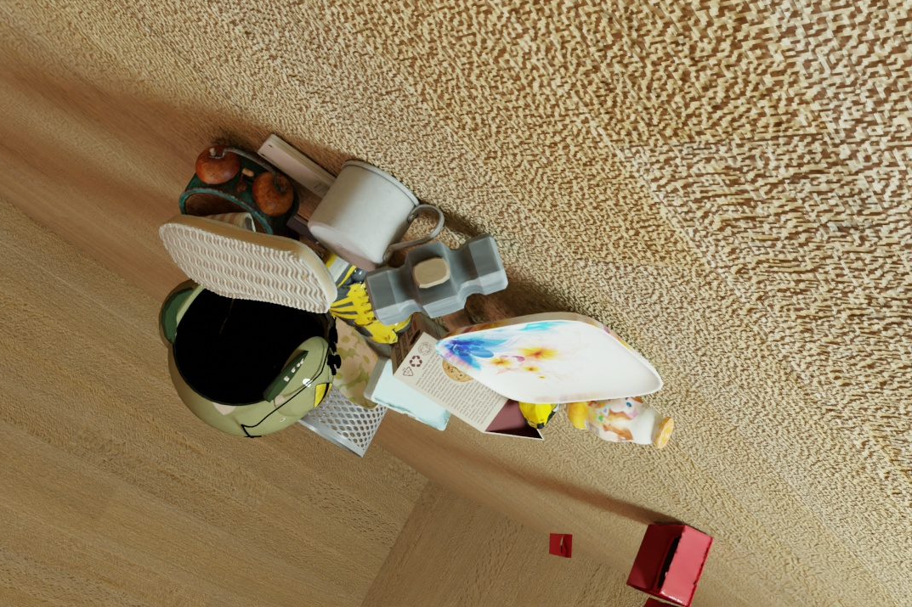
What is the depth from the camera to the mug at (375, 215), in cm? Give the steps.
Edges: (340, 171), (438, 234)
Actual size across the line of sight ~ 10.5 cm
Size in the image = sqrt((438 - 340)**2 + (234 - 171)**2) = 117 px
Focal length ~ 780 px
Distance = focal length * actual size / size in the image = 780 * 10.5 / 117 = 70.0 cm
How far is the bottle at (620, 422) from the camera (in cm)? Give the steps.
Edges: (566, 410), (674, 425)
Actual size across the line of sight ~ 11.9 cm
Size in the image = sqrt((674 - 566)**2 + (425 - 410)**2) = 109 px
Distance = focal length * actual size / size in the image = 780 * 11.9 / 109 = 85.2 cm
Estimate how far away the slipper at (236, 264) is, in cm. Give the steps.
Edges: (163, 243), (336, 287)
Actual size across the line of sight ~ 18.5 cm
Size in the image = sqrt((336 - 163)**2 + (287 - 243)**2) = 179 px
Distance = focal length * actual size / size in the image = 780 * 18.5 / 179 = 80.6 cm
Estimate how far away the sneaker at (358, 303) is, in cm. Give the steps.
Edges: (326, 266), (409, 320)
Actual size across the line of sight ~ 11.0 cm
Size in the image = sqrt((409 - 326)**2 + (320 - 266)**2) = 99 px
Distance = focal length * actual size / size in the image = 780 * 11.0 / 99 = 86.7 cm
